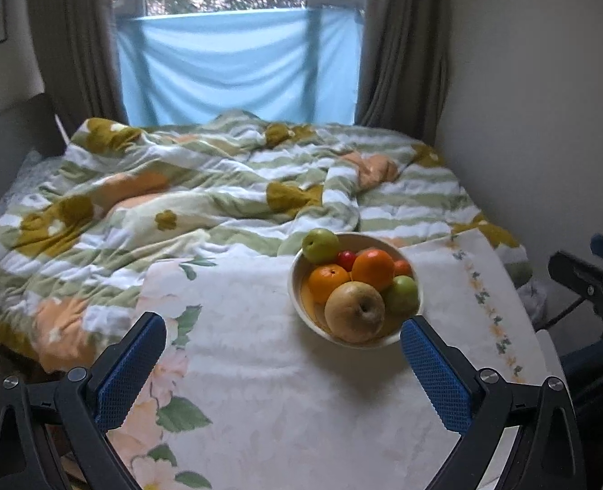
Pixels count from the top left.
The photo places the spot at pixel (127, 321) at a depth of 52.0 cm.
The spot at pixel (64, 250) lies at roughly 63.5 cm from the camera.
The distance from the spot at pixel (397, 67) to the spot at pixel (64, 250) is 161.2 cm.
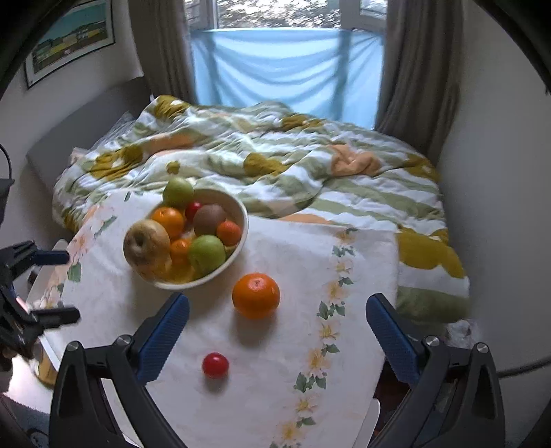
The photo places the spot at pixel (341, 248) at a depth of 32.1 cm.
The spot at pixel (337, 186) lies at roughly 71.5 cm from the camera.
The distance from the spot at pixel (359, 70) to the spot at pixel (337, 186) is 93.1 cm.
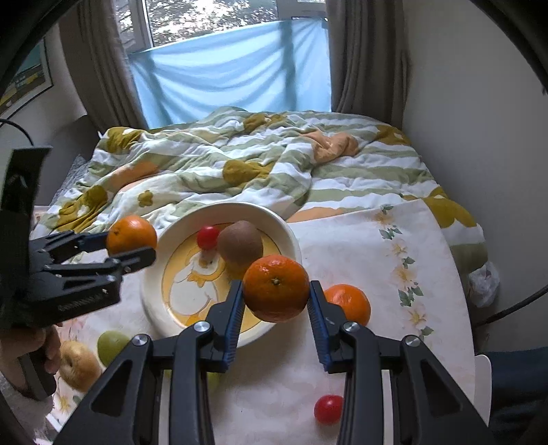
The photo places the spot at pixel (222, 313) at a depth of 8.5 cm.
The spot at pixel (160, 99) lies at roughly 111.5 cm from the camera.
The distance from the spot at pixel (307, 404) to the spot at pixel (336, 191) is 56.8 cm.
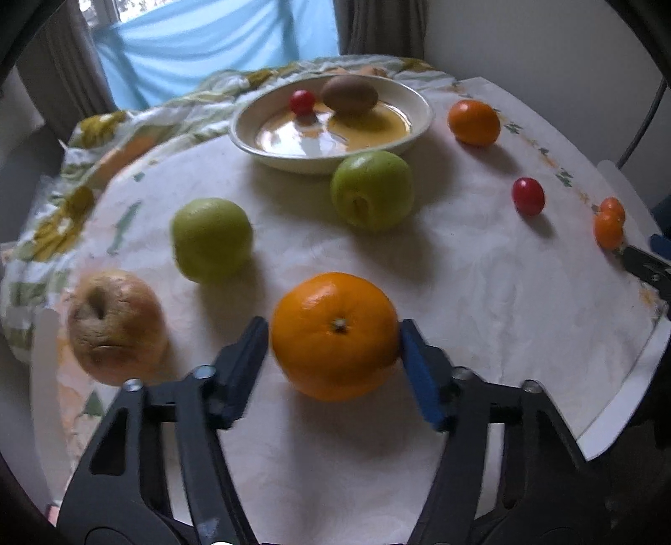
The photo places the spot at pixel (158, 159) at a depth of 54.4 cm.
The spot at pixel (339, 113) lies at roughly 25.8 cm from the camera.
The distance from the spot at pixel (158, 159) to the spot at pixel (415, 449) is 77.2 cm.
